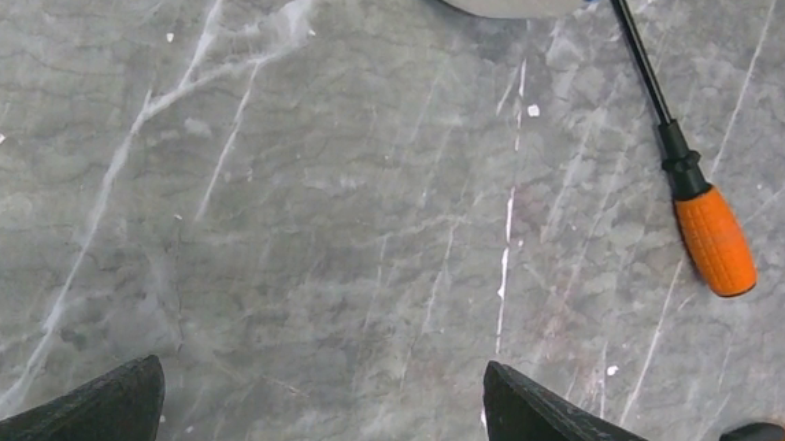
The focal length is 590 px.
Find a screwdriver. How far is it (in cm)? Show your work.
Pixel: (711, 232)
Opposite edges: (612, 8), (738, 295)
Apparent size = √((738 − 612)² + (295 − 8)²) = 313 px
True size ≈ 17.0 cm
Depth = focal length × true size / apparent size = 590 × 17.0 / 313 = 32.0 cm
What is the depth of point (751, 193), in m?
0.368
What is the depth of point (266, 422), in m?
0.219
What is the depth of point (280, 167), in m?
0.214
